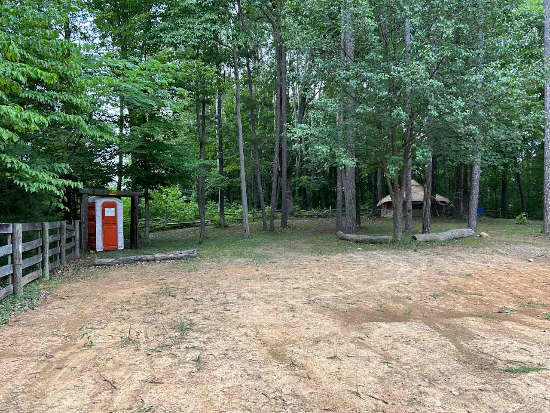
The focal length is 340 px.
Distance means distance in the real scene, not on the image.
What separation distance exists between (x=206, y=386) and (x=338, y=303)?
8.27ft

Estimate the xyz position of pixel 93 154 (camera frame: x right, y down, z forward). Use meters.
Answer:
(-5.20, -1.50, 9.66)

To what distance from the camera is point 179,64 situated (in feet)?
34.4

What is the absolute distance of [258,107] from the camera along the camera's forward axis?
55.2 feet

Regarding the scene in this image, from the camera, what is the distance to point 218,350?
10.2 feet

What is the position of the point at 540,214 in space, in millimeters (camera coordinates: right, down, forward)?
(19691, 621, 24906)

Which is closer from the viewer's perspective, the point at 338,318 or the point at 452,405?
the point at 452,405

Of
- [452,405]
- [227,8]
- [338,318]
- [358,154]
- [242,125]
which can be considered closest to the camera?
[452,405]

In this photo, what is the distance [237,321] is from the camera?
393 centimetres

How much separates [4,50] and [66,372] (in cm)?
374

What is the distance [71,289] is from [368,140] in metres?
8.31

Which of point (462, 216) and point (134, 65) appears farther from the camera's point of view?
point (462, 216)

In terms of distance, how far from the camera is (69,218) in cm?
1067

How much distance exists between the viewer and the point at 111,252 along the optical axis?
1012 cm

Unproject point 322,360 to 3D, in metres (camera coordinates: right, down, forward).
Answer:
(0.41, 1.32, 2.89)

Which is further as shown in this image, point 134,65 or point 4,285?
point 134,65

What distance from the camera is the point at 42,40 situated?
4871mm

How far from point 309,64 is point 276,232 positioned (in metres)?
7.43

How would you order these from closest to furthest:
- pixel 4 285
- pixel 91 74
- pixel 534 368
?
pixel 534 368
pixel 4 285
pixel 91 74

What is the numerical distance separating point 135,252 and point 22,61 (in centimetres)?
620

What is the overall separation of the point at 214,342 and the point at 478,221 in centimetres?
2069

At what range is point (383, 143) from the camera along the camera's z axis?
32.4 feet

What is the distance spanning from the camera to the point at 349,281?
601cm
